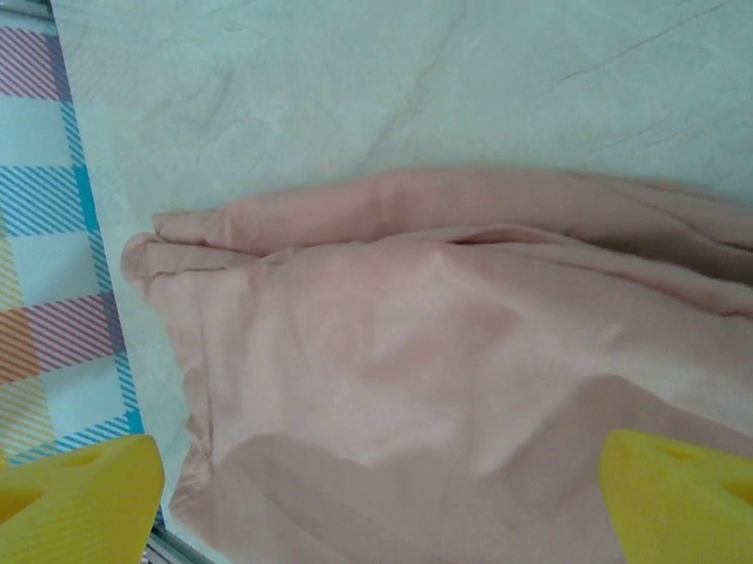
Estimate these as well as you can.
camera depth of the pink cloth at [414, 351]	0.204 meters
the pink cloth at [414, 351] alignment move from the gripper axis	right: 0.017 meters and down: 0.045 meters
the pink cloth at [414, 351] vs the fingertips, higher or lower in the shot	higher
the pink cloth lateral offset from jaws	right: 0.017 meters
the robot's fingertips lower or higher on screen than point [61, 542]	higher
